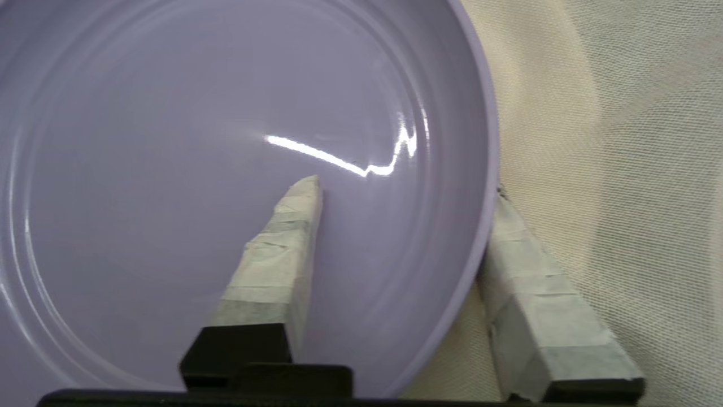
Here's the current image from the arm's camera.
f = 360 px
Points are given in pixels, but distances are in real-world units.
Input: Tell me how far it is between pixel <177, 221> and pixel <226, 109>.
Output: 5.1 centimeters.
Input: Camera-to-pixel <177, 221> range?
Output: 15.0 centimeters.
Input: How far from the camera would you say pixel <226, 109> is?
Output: 15.1 centimeters.
